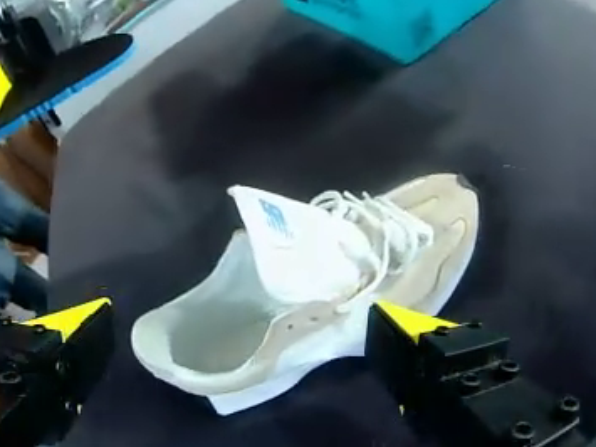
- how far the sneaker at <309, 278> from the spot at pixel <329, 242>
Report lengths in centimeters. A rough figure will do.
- 3 cm
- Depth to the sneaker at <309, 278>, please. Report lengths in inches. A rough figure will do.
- 7 in
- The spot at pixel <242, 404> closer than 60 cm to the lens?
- yes
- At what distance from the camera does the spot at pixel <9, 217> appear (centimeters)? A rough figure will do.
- 94 cm
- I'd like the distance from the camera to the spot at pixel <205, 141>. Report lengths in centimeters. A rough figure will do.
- 50 cm
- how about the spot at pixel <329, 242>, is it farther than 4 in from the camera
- yes
